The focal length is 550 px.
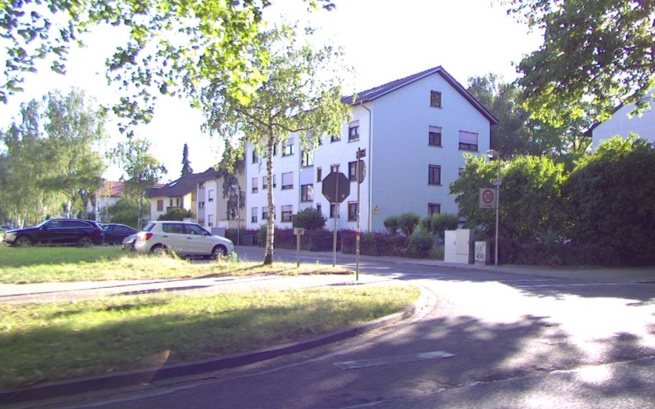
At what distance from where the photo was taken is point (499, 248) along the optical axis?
73.6 feet

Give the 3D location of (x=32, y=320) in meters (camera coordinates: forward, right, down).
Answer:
(7.05, -3.76, 1.42)

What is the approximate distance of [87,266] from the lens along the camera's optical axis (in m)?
15.3

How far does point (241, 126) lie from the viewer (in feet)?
47.8

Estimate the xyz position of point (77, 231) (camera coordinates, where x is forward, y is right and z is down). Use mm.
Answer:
(29220, -13117, 1374)

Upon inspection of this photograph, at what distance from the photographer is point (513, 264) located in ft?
69.8

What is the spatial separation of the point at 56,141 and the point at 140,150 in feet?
80.5

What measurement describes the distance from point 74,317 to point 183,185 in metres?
73.4

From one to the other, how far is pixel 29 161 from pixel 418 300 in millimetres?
51794

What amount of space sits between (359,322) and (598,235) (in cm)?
1840

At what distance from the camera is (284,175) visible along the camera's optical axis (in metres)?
49.2

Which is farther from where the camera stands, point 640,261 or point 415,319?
point 640,261

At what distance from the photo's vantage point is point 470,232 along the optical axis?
23782 mm

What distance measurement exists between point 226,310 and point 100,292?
2841 millimetres

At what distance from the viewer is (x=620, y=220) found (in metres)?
22.3

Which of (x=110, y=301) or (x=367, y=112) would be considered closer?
(x=110, y=301)

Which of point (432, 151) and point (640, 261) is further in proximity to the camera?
point (432, 151)

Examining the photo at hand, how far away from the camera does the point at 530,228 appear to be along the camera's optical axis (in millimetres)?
26268

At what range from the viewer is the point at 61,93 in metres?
50.9

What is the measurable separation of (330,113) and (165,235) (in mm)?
9458

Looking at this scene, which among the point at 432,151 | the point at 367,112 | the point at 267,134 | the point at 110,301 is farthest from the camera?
the point at 432,151

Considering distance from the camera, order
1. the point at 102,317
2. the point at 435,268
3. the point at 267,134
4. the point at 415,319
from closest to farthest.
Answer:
the point at 102,317, the point at 415,319, the point at 267,134, the point at 435,268

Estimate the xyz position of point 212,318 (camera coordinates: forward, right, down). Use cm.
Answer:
(722, -152, 145)
